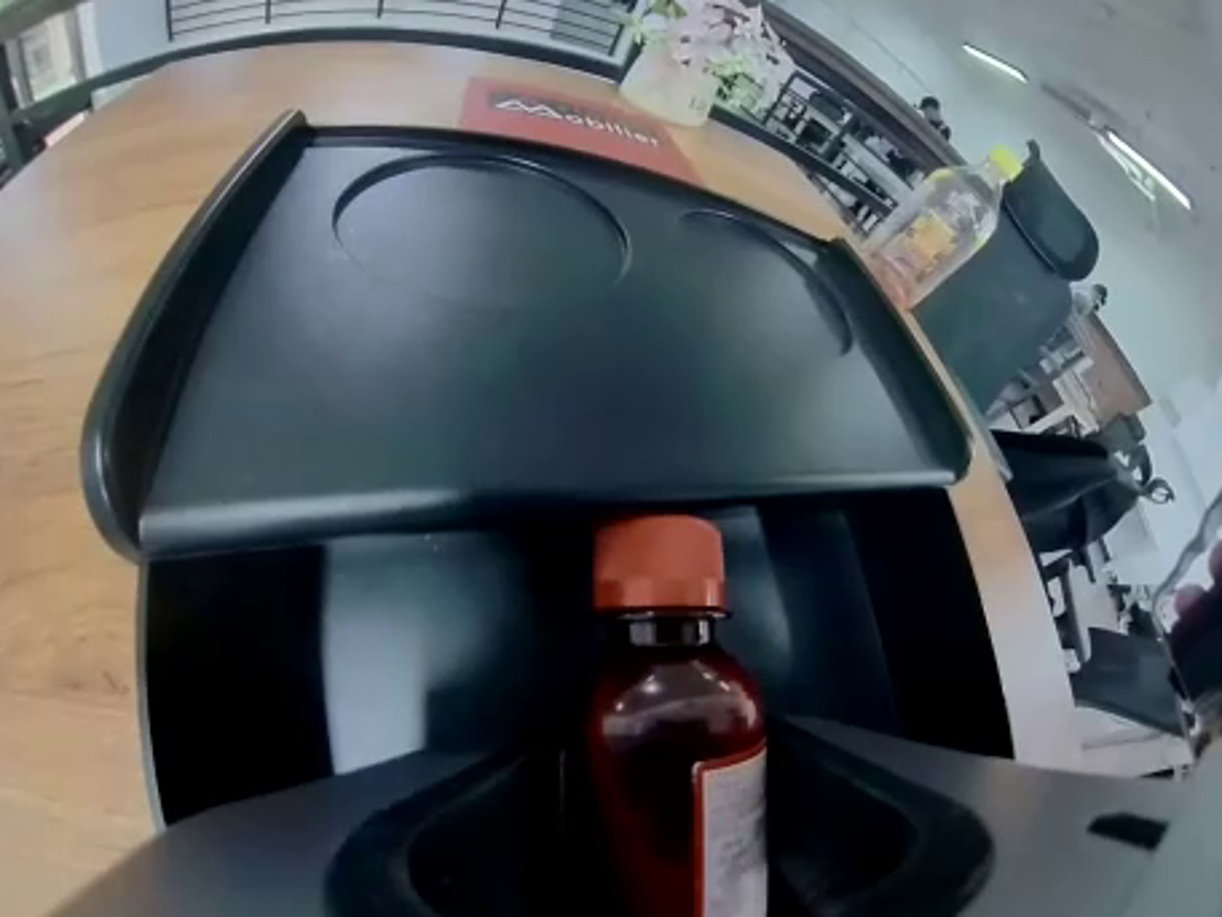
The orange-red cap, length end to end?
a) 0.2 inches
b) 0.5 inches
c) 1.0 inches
c
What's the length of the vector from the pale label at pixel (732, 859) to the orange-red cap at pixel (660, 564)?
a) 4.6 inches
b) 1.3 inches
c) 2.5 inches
c
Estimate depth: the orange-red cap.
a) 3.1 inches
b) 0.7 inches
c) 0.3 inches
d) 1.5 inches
a
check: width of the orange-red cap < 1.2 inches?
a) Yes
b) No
a
